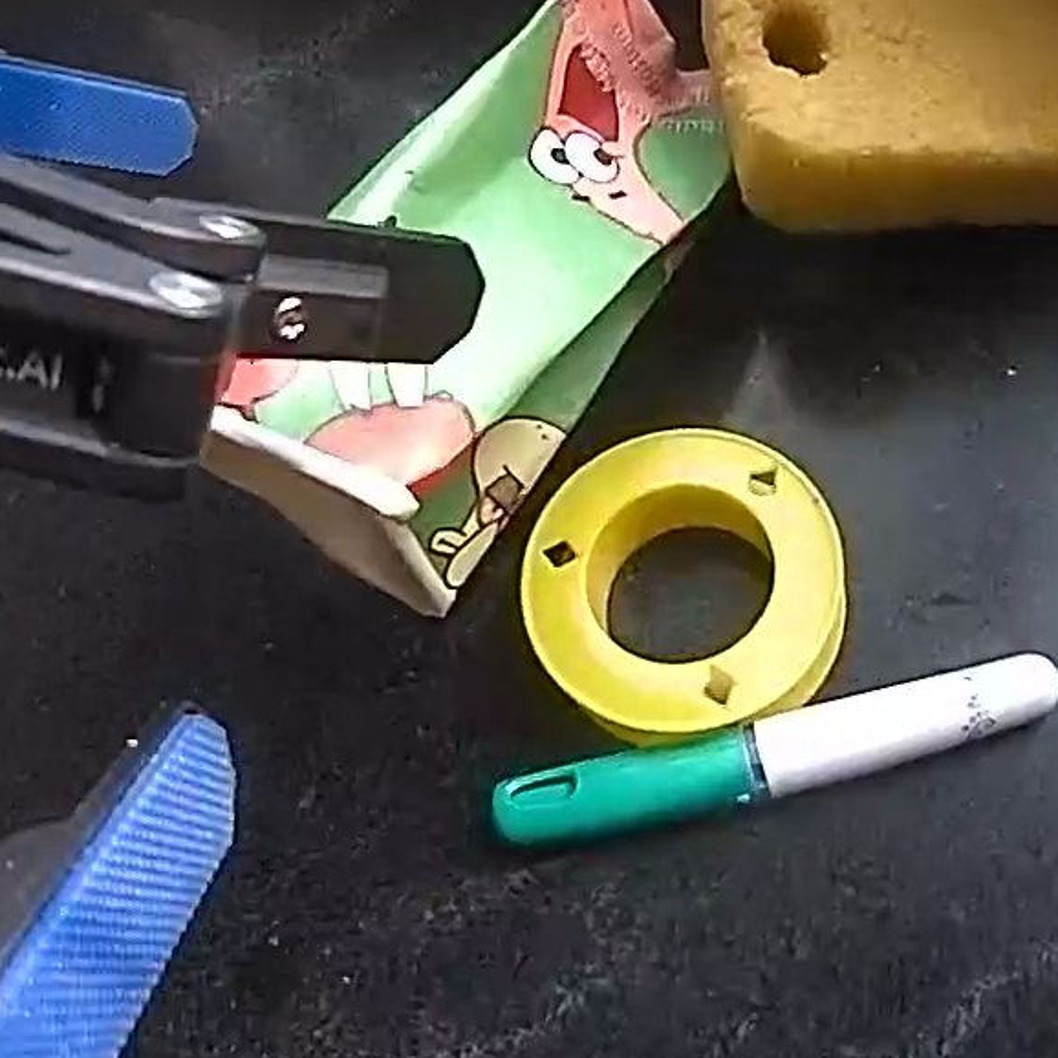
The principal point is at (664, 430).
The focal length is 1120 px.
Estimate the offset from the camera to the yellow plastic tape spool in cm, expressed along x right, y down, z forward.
0.1, 1.4, 20.4

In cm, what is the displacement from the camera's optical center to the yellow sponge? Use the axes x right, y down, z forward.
4.0, -6.0, 20.4

